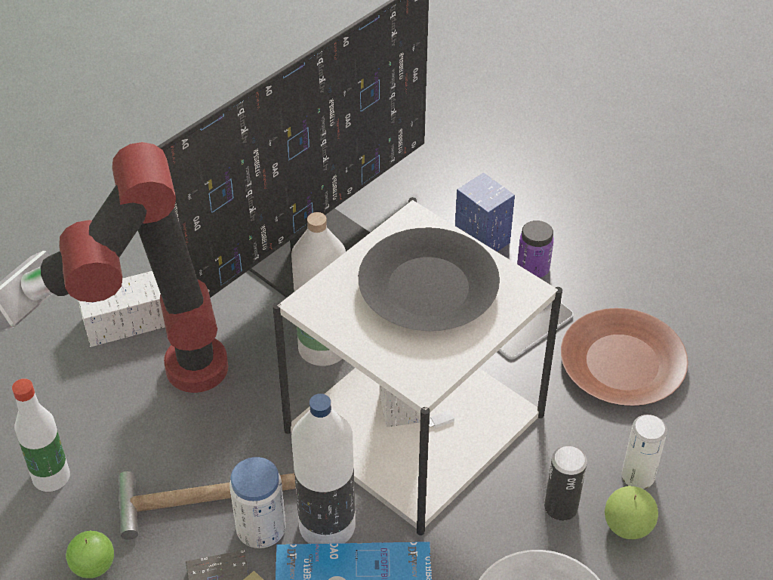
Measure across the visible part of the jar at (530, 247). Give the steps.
Actual size ~ 6.0 cm
Opposite edges: (518, 246), (552, 250)
Size in the image = sqrt((552 - 518)**2 + (250 - 246)**2) = 34 px
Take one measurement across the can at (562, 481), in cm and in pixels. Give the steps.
Actual size ~ 5.2 cm
Opposite edges: (548, 479), (582, 486)
Size in the image = sqrt((582 - 548)**2 + (486 - 479)**2) = 35 px
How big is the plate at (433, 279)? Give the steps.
Actual size ~ 21.0 cm
Opposite edges: (358, 279), (499, 279)
Size in the image = 499 - 358 = 141 px
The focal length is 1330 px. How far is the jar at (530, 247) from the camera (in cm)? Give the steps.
Depth = focal length * actual size / size in the image = 1330 * 6.0 / 34 = 234.7 cm
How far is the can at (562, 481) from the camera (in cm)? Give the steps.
Depth = focal length * actual size / size in the image = 1330 * 5.2 / 35 = 197.6 cm
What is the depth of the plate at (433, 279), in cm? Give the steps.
Depth = focal length * actual size / size in the image = 1330 * 21.0 / 141 = 198.1 cm
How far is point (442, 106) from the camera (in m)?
2.761
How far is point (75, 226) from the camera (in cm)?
191.7
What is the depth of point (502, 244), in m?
2.473
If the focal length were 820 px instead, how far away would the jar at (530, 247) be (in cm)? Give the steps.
Depth = focal length * actual size / size in the image = 820 * 6.0 / 34 = 144.7 cm
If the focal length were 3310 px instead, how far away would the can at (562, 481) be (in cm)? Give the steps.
Depth = focal length * actual size / size in the image = 3310 * 5.2 / 35 = 491.8 cm
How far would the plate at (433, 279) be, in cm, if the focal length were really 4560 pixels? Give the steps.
Depth = focal length * actual size / size in the image = 4560 * 21.0 / 141 = 679.1 cm
